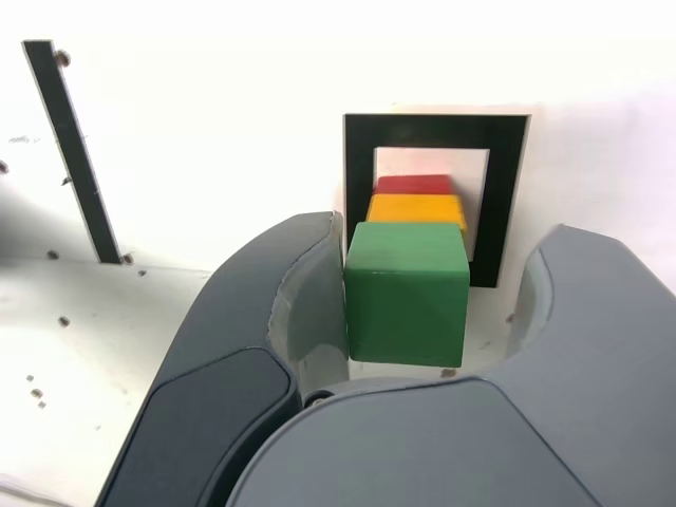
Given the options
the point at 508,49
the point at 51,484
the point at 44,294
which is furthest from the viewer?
the point at 51,484

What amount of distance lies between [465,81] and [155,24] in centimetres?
16.9

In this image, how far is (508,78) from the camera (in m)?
0.206

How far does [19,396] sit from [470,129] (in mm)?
486

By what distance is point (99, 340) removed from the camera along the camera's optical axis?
13.84 inches

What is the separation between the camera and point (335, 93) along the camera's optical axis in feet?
0.733

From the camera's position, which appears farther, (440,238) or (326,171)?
(326,171)

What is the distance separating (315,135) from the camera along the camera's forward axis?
0.775 feet

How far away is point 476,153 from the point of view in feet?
0.739

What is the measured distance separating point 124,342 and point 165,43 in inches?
9.53

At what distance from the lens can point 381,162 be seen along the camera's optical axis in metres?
0.237

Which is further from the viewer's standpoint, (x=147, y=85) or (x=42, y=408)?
(x=42, y=408)

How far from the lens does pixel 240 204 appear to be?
26.6cm

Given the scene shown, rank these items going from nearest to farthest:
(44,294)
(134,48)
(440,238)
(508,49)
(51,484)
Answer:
(440,238), (508,49), (134,48), (44,294), (51,484)

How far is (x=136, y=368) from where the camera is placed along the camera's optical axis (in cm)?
36.0

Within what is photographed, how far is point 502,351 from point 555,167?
0.430 feet

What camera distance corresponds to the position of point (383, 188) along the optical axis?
232 millimetres

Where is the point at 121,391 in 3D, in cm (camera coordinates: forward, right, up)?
(38.0, -19.8, -12.7)

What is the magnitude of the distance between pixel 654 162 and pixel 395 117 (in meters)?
0.136

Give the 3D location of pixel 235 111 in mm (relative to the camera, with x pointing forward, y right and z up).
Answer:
(238, -58, 83)

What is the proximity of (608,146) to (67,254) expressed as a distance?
36.5cm

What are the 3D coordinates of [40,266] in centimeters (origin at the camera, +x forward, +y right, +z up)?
(32.3, -23.3, -1.0)

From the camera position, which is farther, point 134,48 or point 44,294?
point 44,294
